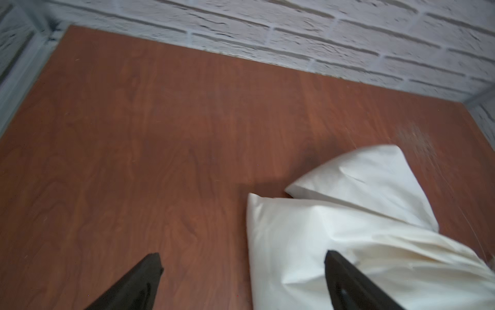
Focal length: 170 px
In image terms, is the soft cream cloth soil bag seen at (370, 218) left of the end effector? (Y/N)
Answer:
N
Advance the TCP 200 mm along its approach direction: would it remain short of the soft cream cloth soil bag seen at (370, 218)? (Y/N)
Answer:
N
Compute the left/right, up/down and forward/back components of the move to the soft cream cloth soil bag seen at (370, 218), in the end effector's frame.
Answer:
right: 166 mm; down: 79 mm; forward: 108 mm
